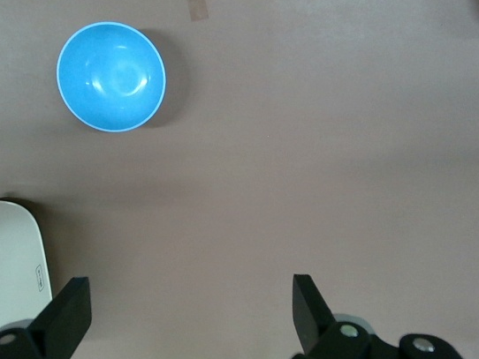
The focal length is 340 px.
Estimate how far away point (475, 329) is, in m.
0.594
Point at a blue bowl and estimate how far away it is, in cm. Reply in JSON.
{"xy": [110, 69], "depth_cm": 47.0}
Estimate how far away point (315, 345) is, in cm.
9.8
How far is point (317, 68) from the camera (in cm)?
47.7
